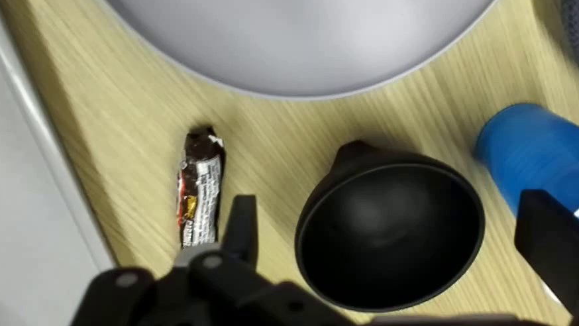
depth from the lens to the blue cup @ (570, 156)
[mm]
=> Around 273 millimeters.
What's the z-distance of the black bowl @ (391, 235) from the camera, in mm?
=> Around 353 millimeters.
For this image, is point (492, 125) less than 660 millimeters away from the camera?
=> Yes.
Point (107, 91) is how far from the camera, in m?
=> Around 0.302 meters.
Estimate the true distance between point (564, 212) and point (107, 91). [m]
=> Around 0.259 meters.
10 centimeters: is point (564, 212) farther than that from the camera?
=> Yes.
